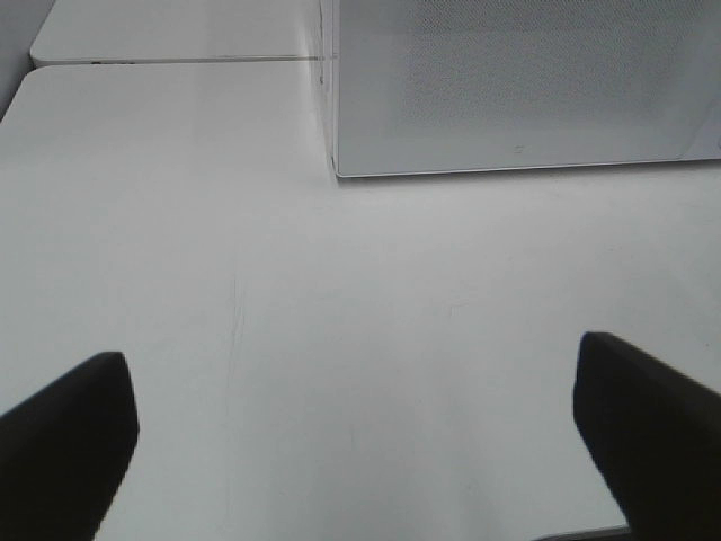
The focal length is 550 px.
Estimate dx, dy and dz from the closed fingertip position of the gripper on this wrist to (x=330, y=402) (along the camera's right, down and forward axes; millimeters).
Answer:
(-19, 77, 264)

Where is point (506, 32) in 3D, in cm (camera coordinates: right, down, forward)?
(11.6, -16.8, 44.0)

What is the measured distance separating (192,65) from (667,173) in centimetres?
54.5

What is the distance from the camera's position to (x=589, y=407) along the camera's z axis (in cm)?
11.6

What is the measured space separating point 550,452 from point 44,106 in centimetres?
60.7

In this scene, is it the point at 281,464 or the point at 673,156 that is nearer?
the point at 281,464

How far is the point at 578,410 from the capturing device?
0.400ft

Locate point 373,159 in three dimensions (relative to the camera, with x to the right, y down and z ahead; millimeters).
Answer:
(14, -80, 512)

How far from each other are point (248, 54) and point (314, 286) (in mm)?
383

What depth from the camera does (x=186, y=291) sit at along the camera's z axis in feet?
1.470

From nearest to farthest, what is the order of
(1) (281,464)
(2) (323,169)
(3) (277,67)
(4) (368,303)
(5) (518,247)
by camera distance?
1. (1) (281,464)
2. (4) (368,303)
3. (5) (518,247)
4. (2) (323,169)
5. (3) (277,67)

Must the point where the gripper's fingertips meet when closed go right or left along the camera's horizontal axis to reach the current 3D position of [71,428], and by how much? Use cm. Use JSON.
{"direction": "left", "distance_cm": 4.9}

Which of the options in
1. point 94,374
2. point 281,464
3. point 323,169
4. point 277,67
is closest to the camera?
point 94,374

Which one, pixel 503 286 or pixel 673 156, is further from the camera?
pixel 673 156

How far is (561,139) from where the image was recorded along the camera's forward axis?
0.527m

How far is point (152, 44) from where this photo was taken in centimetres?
71.3

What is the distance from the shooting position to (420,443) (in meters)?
0.367

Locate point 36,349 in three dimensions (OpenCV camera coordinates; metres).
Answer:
(-0.234, 0.076, 0.409)

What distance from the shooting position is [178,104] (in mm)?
627

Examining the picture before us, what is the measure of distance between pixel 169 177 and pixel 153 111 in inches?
4.64

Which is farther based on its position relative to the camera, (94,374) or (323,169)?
(323,169)

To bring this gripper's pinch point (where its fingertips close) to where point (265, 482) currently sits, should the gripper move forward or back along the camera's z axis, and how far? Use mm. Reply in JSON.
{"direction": "forward", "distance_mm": 227}

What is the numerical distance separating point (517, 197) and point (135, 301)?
35.1cm

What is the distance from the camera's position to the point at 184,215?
0.507m

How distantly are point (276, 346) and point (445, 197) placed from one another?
0.220 meters

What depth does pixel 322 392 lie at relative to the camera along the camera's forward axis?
390 mm

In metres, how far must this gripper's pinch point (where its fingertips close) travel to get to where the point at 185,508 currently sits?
0.271
